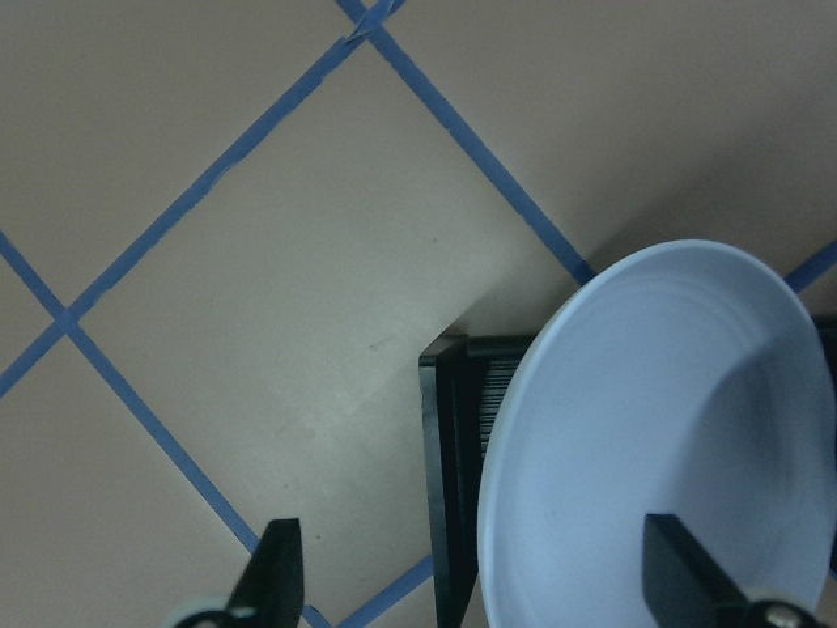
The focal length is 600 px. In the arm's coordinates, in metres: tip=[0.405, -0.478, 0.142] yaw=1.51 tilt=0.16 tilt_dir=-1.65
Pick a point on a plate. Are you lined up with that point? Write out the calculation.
Plate: at (672, 391)
Spot straight below the gripper: (474, 503)
Gap right in the picture ≈ 0.074 m
Gap up in the picture ≈ 0.017 m
Picture right, in the arm's axes = (cos(yaw), sin(yaw)) = (cos(1.51), sin(1.51)) = (0.061, 0.998)
Picture up, in the arm's axes = (-sin(yaw), cos(yaw)) = (-0.998, 0.061)
Move = gap right × picture right + gap up × picture up = 0.074 × (0.061, 0.998) + 0.017 × (-0.998, 0.061) = (-0.012, 0.075) m
Goal = tip + move = (0.405, -0.478) + (-0.012, 0.075) = (0.393, -0.403) m
Length of the move = √((-0.012)² + 0.075²) = 0.076 m
Lined up (within 0.02 m)? 0.076 ≥ 0.02, so no
